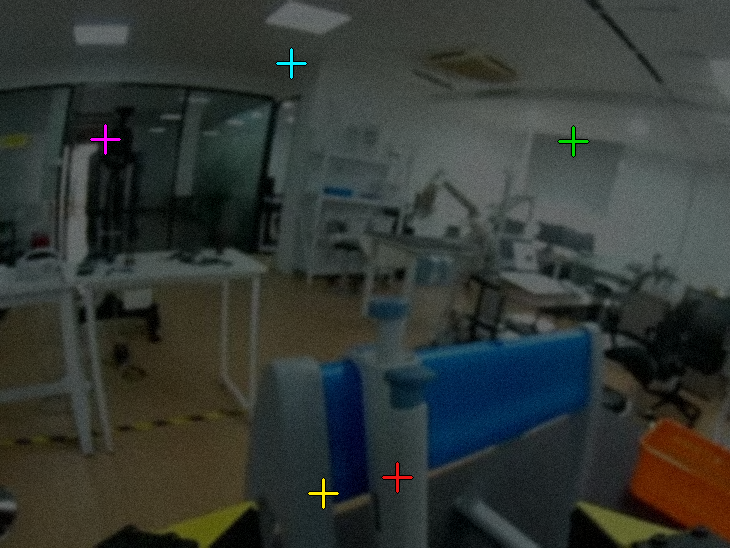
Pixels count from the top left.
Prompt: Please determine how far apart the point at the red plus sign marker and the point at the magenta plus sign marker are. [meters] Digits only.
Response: 5.79

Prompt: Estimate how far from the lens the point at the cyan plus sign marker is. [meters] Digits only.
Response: 4.70

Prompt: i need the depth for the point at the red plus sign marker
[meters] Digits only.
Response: 0.17

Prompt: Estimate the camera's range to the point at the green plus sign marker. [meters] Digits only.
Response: 5.45

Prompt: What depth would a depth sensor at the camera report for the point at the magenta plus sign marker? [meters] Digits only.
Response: 4.50

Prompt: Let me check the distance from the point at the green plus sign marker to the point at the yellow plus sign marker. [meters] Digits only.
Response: 6.40

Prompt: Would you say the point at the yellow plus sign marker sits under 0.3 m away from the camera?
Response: yes

